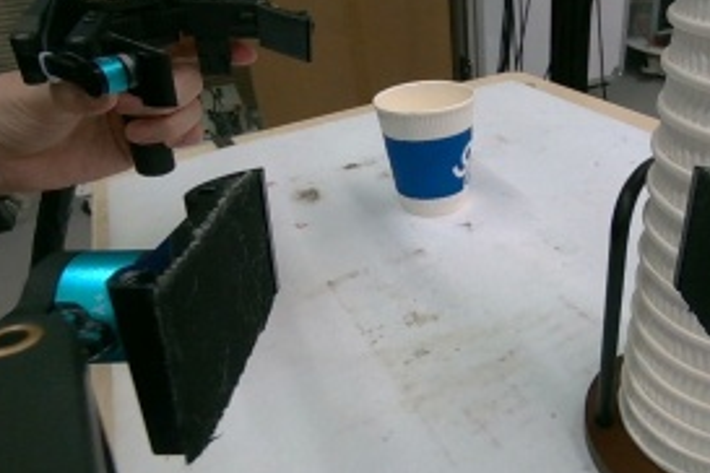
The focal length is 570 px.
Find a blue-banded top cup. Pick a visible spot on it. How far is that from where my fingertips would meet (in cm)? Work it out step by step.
Where the fingertips would meet: at (475, 266), depth ≈ 11.2 cm
Blue-banded top cup: at (425, 128), depth ≈ 41.0 cm
Ahead = object depth − fingertip depth = 41.0 − 11.2 = 29.8 cm
Right of the fingertips ≈ -1.3 cm
Down from the fingertips ≈ -8.2 cm
Total distance = √(ahead² + right² + down²) = √(29.8² + (-1.3)² + (-8.2)²) = 30.9 cm
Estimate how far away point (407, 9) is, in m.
2.045
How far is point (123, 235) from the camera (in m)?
0.473
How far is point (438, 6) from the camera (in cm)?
209.9
